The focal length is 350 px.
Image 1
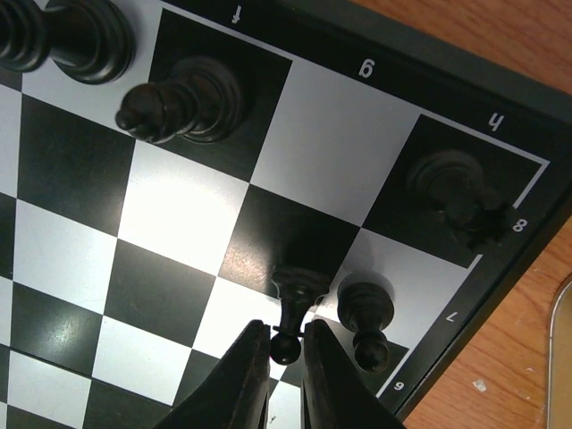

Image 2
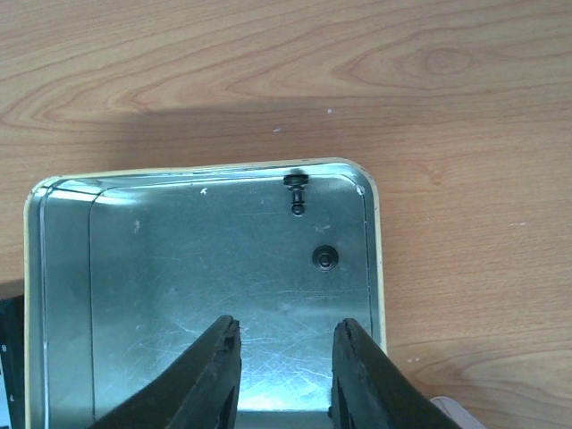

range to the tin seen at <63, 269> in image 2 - 20 cm
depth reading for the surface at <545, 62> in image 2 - 21 cm
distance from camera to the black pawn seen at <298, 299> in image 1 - 9 cm
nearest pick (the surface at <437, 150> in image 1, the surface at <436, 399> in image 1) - The surface at <437, 150> in image 1
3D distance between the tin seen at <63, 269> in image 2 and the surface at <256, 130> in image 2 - 14 cm
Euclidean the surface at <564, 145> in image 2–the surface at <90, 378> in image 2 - 33 cm
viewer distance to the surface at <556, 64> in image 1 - 9 cm
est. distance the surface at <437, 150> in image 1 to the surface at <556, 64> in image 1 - 4 cm
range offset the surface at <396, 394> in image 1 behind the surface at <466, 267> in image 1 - 2 cm
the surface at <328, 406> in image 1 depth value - 5 cm
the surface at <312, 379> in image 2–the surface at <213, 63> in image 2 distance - 21 cm
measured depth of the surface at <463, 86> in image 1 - 8 cm
